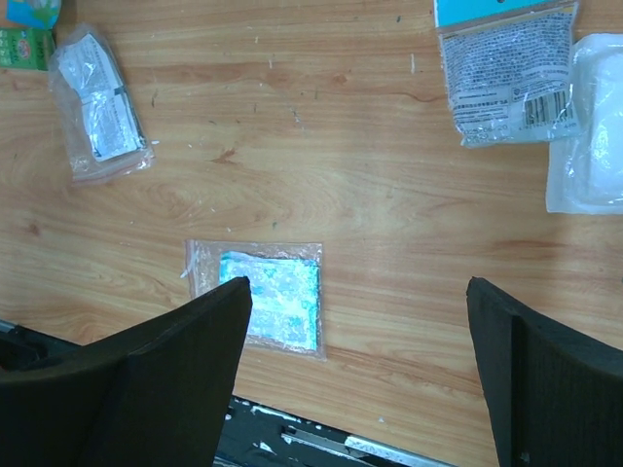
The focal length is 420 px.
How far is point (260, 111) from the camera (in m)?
0.305
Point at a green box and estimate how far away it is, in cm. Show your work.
Location: (24, 44)
Edges: (23, 68), (25, 28)
Span in the image = √((25 − 23)² + (68 − 28)²) = 40 px
Physical span ≈ 3.3 cm
Depth = focal length × physical span / span in the image = 420 × 3.3 / 40 = 34.6 cm
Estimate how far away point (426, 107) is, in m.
0.261
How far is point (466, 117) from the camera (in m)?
0.235
